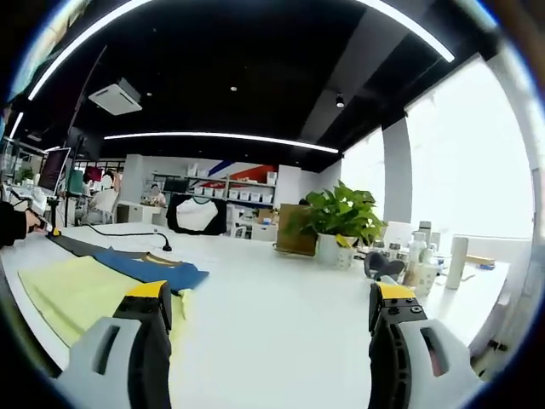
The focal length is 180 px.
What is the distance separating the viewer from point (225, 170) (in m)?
5.577

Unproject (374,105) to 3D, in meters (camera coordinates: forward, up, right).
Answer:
(2.169, 1.552, 1.630)

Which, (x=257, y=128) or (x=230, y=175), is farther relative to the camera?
(x=230, y=175)

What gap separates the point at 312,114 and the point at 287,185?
108.29 inches

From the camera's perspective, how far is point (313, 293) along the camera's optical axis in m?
0.399

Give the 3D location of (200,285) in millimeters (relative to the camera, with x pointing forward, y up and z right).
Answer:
(365, -190, -162)

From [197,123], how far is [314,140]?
2807 mm

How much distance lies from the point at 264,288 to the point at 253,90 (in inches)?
117.97

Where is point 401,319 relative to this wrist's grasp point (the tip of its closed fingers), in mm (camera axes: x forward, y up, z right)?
(-72, -1, 52)

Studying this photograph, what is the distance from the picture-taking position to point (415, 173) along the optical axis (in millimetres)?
1773

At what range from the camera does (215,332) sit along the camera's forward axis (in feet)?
0.676

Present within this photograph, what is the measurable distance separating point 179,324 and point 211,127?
4.471 m

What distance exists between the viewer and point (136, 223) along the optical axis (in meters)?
0.992

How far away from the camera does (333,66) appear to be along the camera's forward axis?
1.677 meters

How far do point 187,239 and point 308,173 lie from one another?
5147 millimetres

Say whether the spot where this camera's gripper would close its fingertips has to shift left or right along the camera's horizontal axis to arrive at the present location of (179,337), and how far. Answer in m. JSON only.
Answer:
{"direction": "left", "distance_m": 0.134}

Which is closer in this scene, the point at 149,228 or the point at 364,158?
the point at 149,228

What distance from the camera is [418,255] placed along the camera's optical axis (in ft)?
1.336

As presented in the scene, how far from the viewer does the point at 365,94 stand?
1.994m

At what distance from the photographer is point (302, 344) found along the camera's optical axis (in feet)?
0.656

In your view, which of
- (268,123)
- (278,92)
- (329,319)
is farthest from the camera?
(268,123)

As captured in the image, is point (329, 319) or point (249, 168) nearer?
point (329, 319)

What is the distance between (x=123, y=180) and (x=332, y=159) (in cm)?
723.1

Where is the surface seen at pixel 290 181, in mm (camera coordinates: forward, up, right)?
(5471, 676, 620)

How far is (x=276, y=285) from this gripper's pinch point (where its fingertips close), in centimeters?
34.8

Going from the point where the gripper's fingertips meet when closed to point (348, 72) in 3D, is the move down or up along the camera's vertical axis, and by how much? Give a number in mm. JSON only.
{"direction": "up", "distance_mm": 1721}

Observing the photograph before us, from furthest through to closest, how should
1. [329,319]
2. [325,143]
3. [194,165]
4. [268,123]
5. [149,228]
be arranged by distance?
[194,165], [325,143], [268,123], [149,228], [329,319]
